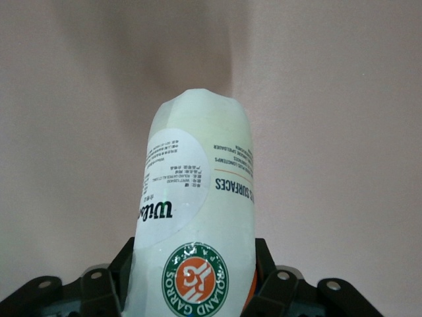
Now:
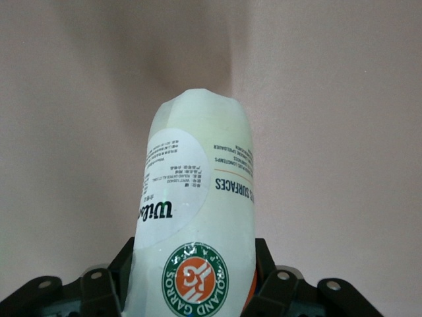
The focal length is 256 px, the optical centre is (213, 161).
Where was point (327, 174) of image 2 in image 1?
[325, 175]
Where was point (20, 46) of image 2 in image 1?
[17, 48]
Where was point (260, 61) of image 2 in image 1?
[258, 63]
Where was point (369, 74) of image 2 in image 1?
[367, 76]
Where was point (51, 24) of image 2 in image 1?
[48, 25]
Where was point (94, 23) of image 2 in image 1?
[92, 25]
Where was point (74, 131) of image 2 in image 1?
[72, 133]
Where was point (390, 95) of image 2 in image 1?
[388, 97]
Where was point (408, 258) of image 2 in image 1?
[406, 259]
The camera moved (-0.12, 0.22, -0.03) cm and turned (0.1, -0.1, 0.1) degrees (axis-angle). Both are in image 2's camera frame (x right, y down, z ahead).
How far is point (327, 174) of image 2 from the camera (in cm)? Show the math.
In image 1: (325, 175)
Lens distortion: small
Corrected for the turn = (325, 175) rotated by (-0.1, 0.1, -0.1) degrees = (326, 175)
Parallax in x = 326 - 327 = -1 px, too small to triangulate
Depth ≈ 29.0 cm
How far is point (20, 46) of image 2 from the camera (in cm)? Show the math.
In image 1: (17, 48)
Lens distortion: small
Corrected for the turn = (17, 48) rotated by (-0.1, 0.1, -0.1) degrees = (18, 49)
Parallax in y = 49 - 46 = 3 px, too small to triangulate
Depth ≈ 21.4 cm
